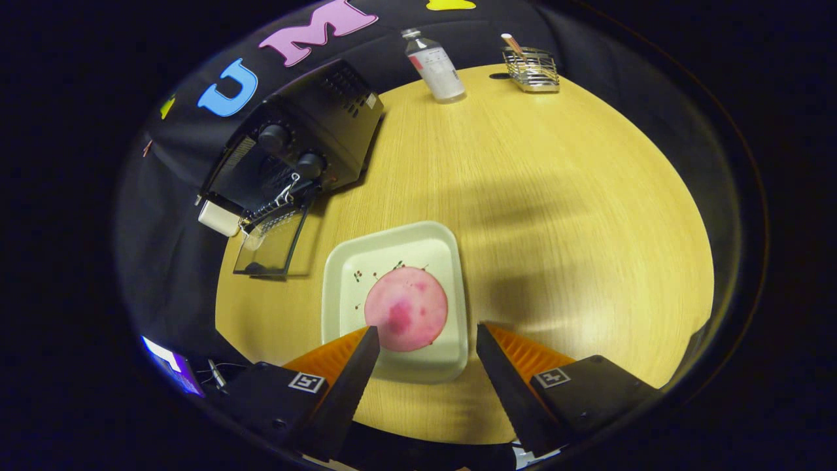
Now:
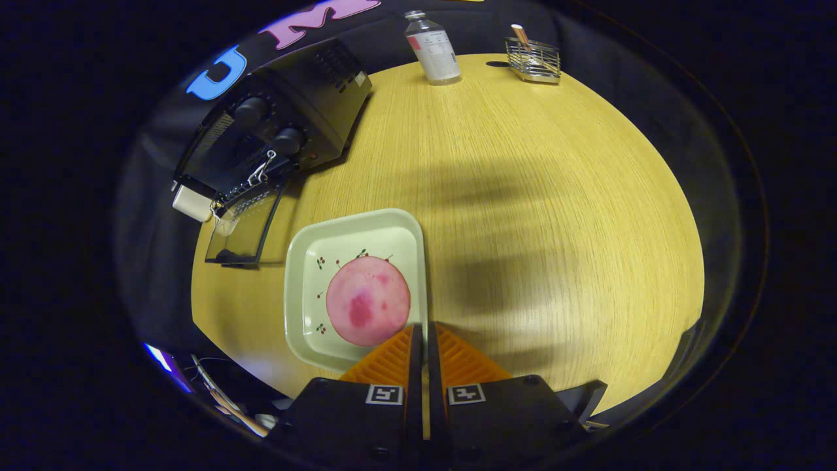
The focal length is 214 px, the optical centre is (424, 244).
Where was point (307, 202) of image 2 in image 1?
[330, 221]
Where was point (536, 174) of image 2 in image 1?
[536, 188]
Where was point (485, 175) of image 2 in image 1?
[488, 192]
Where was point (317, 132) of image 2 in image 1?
[335, 157]
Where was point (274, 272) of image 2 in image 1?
[301, 284]
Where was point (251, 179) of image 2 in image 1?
[278, 199]
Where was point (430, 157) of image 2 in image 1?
[438, 178]
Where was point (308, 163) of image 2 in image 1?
[329, 185]
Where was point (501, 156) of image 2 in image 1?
[503, 173]
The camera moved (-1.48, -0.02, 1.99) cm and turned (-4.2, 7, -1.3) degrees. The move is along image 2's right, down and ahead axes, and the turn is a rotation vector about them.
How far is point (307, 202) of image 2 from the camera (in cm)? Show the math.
Match in image 1: (330, 221)
Lens distortion: too large to triangulate
Depth ≈ 23.3 cm
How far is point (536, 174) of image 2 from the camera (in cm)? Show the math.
Match in image 1: (536, 188)
Lens distortion: too large to triangulate
Depth ≈ 16.2 cm
